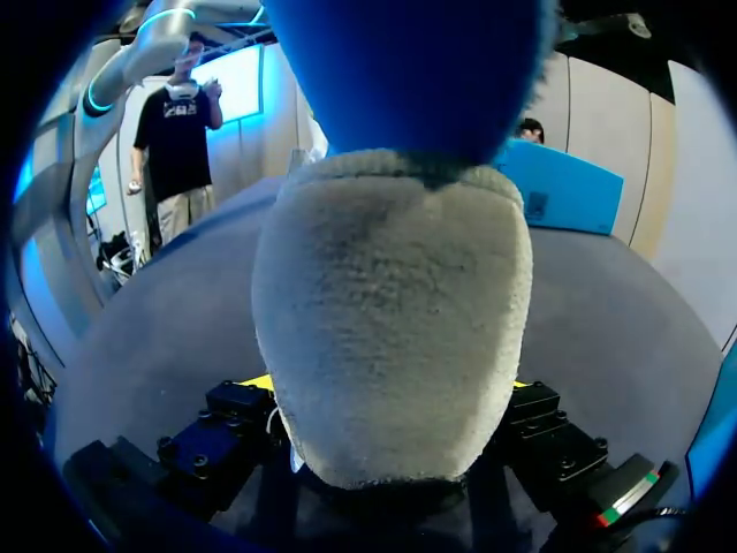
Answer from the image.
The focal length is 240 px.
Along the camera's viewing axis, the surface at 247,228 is 34.4 centimetres out.
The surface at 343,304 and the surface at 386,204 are 2.0 centimetres apart.
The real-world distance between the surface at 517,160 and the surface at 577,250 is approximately 17.1 centimetres.
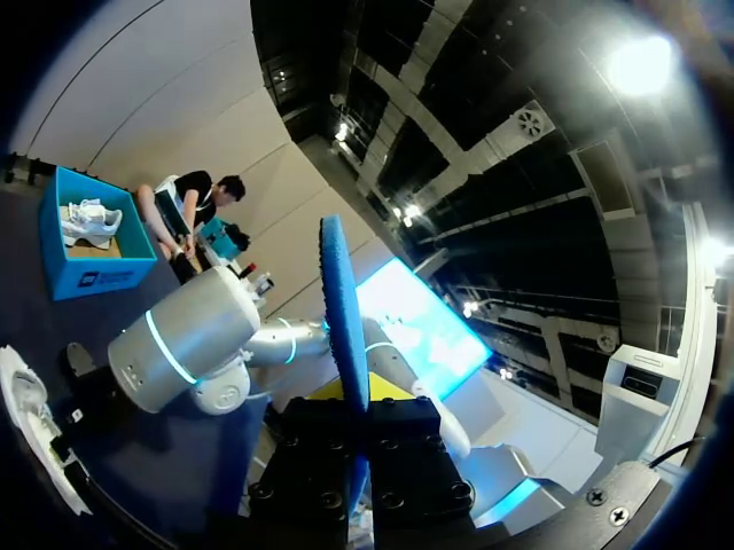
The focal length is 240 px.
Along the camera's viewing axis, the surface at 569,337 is 397.4 centimetres out.
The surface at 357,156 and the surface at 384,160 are 117.4 centimetres apart.
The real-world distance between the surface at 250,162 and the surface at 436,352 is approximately 258.3 centimetres.
